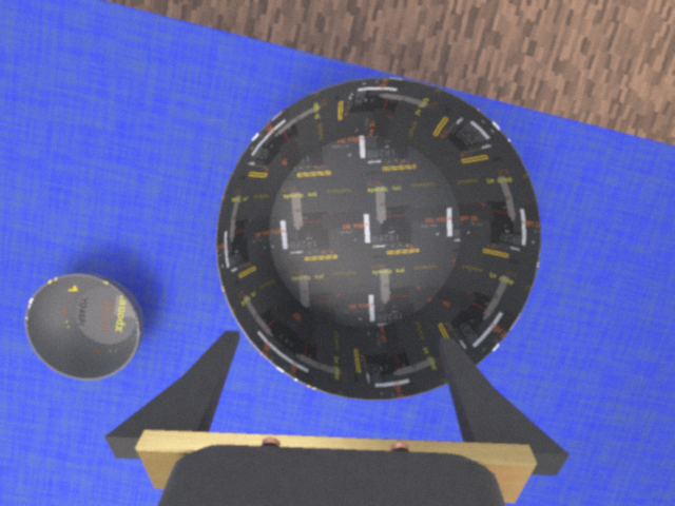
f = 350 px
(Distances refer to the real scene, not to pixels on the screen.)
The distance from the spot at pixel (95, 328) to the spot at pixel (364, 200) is 31cm.
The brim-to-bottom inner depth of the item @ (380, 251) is 10cm.
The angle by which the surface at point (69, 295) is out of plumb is 41 degrees.
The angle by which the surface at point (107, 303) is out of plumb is 90 degrees.
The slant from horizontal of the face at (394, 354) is 76 degrees.
